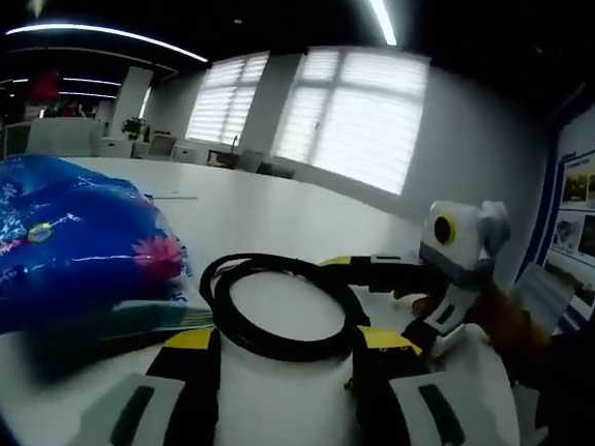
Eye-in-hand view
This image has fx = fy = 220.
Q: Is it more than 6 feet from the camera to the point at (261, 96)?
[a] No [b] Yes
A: [b]
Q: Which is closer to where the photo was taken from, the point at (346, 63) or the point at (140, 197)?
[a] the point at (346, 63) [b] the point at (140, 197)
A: [b]
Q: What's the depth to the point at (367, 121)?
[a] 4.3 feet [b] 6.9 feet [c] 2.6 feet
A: [b]
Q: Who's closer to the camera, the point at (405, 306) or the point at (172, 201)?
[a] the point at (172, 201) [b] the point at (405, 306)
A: [b]
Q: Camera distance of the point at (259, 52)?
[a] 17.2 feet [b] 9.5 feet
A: [b]
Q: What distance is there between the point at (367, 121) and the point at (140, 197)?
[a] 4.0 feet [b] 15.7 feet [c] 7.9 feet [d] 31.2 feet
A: [c]
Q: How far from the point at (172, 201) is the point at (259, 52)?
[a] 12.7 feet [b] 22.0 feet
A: [a]
